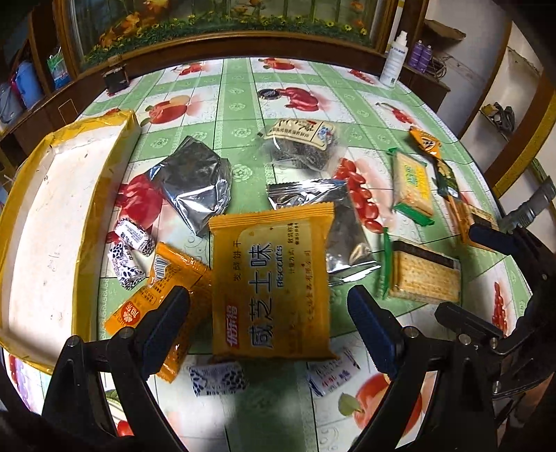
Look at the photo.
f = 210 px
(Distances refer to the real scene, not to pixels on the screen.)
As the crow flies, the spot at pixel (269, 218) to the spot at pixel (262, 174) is 0.08 m.
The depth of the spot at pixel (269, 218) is 0.13 m.
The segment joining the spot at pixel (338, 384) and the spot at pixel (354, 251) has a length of 0.09 m.
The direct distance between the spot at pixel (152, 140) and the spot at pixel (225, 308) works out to 0.22 m.
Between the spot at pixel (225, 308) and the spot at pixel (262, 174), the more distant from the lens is the spot at pixel (262, 174).
